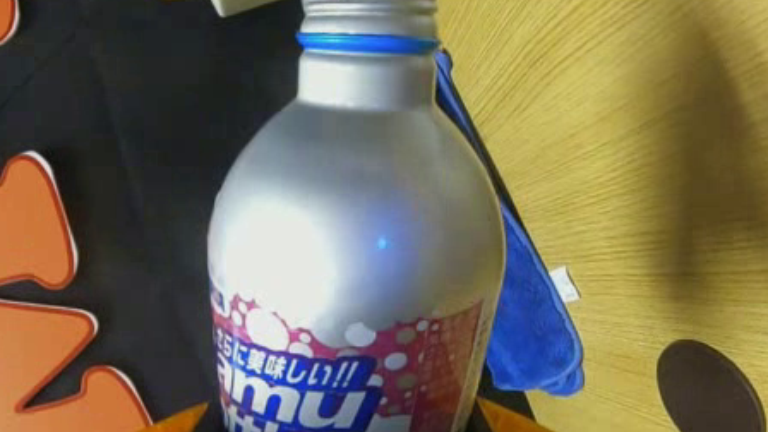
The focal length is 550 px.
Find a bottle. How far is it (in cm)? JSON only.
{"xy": [355, 237], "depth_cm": 8.8}
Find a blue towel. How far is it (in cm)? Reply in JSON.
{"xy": [552, 374], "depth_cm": 40.3}
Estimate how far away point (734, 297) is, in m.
0.204
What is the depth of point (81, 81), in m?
0.542
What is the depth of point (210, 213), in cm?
53.4
